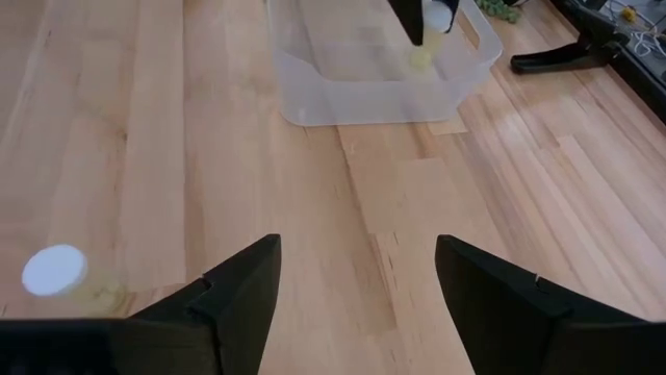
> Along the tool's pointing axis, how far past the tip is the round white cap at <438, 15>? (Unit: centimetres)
21.1 cm
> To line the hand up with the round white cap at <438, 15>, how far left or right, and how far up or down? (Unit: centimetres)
7.7 cm right; 9.3 cm up
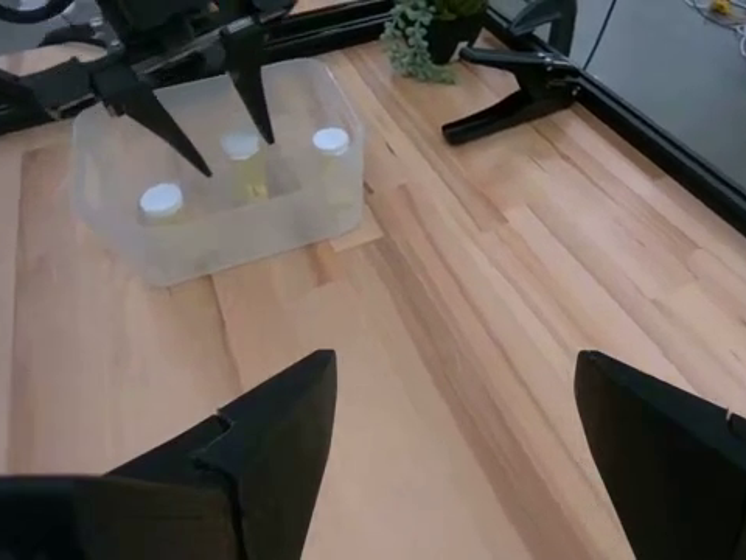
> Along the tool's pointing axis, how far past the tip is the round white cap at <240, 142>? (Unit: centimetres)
29.3 cm
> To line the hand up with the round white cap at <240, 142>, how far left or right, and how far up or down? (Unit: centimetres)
14.2 cm left; 2.2 cm up
